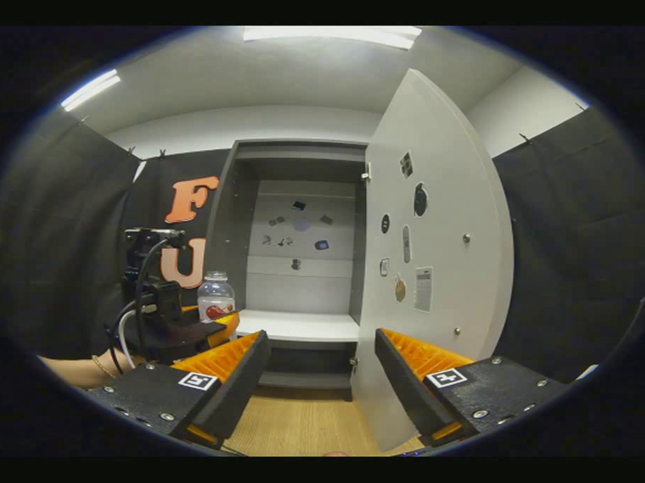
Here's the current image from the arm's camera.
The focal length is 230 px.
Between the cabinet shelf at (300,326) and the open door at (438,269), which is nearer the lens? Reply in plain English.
Should be the open door.
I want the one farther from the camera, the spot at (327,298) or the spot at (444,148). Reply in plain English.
The spot at (327,298).
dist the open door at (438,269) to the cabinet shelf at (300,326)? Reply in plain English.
Close to 523 millimeters.
